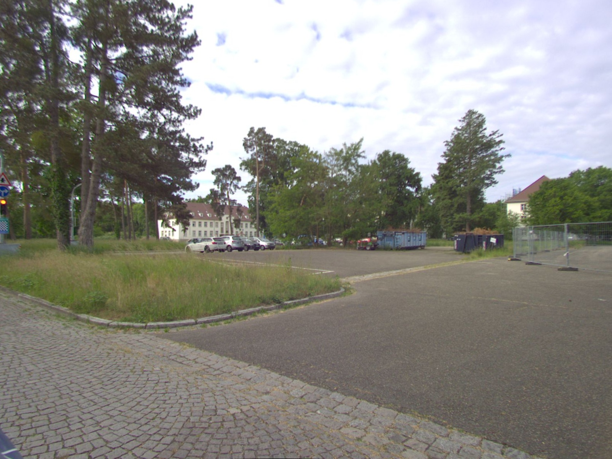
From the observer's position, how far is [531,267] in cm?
1881

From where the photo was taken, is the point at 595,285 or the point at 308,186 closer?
the point at 595,285

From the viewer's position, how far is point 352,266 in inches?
724

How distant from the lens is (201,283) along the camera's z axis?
8.86m

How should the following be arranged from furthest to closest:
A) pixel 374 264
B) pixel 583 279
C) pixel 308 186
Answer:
pixel 308 186 → pixel 374 264 → pixel 583 279

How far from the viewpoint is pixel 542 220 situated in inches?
2677

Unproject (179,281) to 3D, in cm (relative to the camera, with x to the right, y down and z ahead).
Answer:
(-301, 120, 887)

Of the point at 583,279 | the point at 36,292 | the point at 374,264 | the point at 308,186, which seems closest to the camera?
the point at 36,292

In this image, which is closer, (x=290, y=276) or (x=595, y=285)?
(x=290, y=276)

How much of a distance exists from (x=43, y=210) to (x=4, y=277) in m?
34.1

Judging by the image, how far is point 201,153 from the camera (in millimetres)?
25524

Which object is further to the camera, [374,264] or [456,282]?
[374,264]

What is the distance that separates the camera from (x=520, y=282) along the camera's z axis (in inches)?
505

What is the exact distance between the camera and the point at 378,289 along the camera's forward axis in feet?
36.2

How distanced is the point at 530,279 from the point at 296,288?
8.91 metres

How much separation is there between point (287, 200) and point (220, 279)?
101 ft

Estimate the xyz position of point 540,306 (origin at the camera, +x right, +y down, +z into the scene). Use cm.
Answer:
(485, 156, 827)

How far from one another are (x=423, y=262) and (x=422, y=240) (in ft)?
60.7

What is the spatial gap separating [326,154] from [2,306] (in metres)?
32.5

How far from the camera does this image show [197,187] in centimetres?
2743

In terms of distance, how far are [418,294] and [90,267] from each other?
8458mm

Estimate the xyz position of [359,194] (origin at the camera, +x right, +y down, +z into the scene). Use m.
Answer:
(5.02, -3.22, 36.39)

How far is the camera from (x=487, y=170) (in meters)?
82.3
